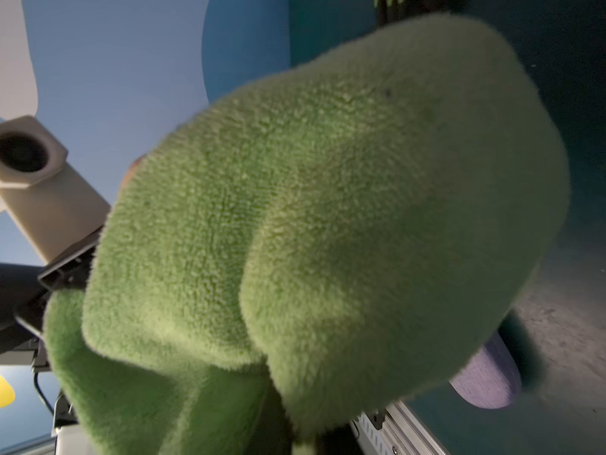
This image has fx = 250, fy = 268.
Q1. Report the depth value at the point at (33, 27). I need it in cm.
A1. 44.5

Q2. does the camera sit more than 30 centimetres from the point at (586, 140)
A2. No.

Q3. How far apart are the point at (586, 140) and the point at (86, 192) in real space, point to point (cm)?
A3. 32.5

Q4. How far away from the viewer does the point at (571, 314) sit (cm)?
A4. 19.2

Q5. how far is it the point at (11, 59) to the point at (33, 27)
I need it in cm.
A5. 7.1

Q6. The point at (186, 377) or the point at (11, 59), farther from camera?
A6. point at (11, 59)

Q7. Which is at a greater distance from the camera, the point at (86, 192) or the point at (506, 335)?
A7. point at (506, 335)

Q8. Estimate, in the real 3D scene, the distance from the point at (571, 314) to the point at (186, 377). I need it in cm.
A8. 25.2

